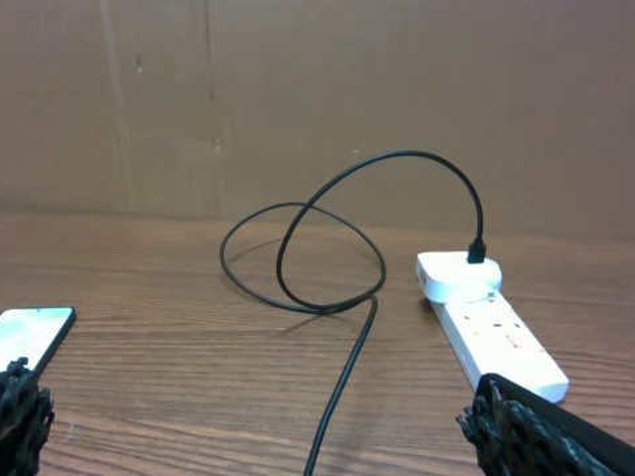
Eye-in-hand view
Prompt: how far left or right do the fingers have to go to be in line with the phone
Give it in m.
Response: 0.23 to the left

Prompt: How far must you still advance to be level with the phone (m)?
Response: 0.25

